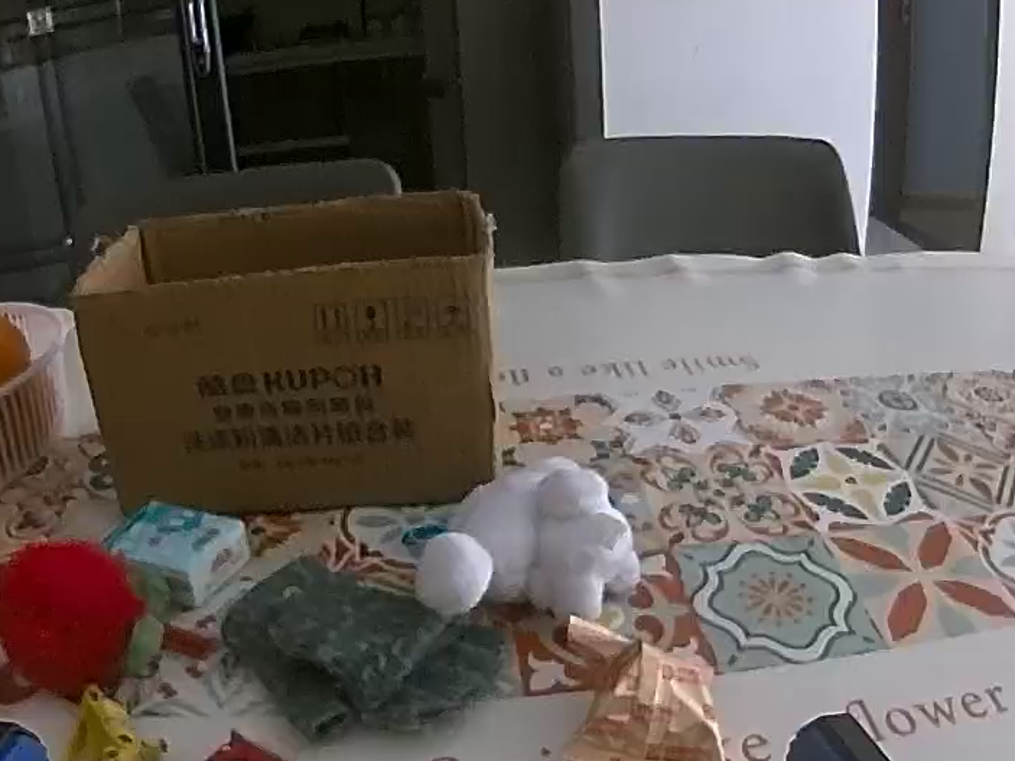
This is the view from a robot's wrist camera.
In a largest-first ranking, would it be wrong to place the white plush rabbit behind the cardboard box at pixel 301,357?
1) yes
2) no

2

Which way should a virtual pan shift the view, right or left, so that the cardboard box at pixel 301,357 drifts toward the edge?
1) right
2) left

1

